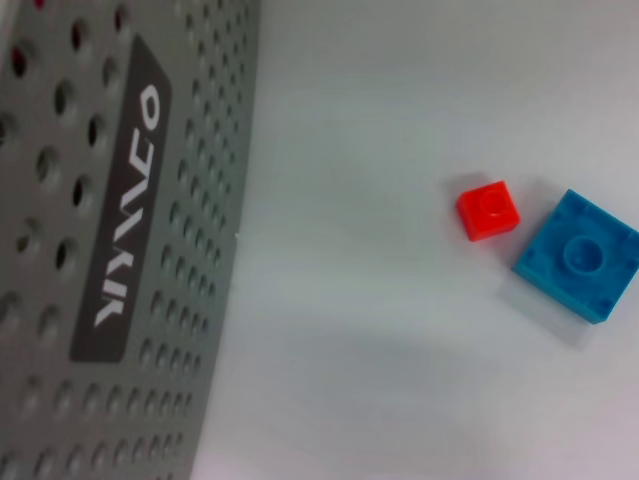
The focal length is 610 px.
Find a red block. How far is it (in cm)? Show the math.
Position in the image: (486, 210)
Edge pixels: (462, 221), (512, 201)
Size in the image = sqrt((512 - 462)**2 + (221 - 201)**2) = 54 px
True size ~ 1.7 cm
Distance from the camera = focal length * true size / size in the image = 610 * 1.7 / 54 = 19.2 cm
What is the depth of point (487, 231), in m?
0.20
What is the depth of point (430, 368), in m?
0.20
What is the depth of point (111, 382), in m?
0.11
